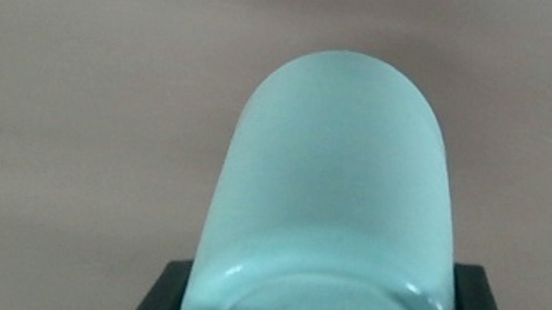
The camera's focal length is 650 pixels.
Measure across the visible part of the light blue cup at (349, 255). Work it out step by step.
Real span ≈ 5.6 cm
Edge pixels: (195, 255), (452, 255)
Apparent span = 452 − 195 = 257 px
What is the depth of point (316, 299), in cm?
12.6
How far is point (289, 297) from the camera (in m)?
0.126
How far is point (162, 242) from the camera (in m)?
0.363
